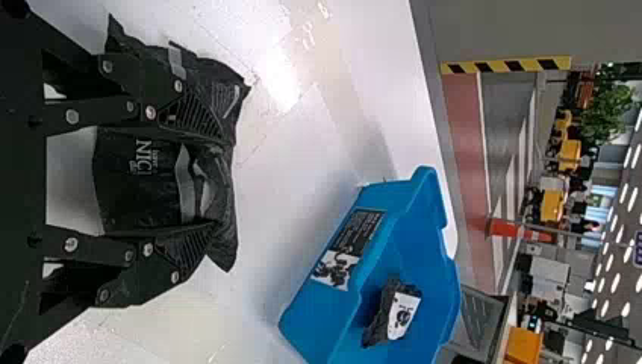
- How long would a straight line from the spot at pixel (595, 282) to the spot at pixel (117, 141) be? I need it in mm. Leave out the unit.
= 10569
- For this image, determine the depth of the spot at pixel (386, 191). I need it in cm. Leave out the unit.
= 34.2
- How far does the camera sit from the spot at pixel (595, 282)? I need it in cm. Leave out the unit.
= 788.5
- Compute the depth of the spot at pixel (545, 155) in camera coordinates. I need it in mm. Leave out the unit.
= 8534
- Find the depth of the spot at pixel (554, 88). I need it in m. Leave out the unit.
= 7.038
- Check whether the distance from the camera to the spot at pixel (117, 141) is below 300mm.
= Yes.
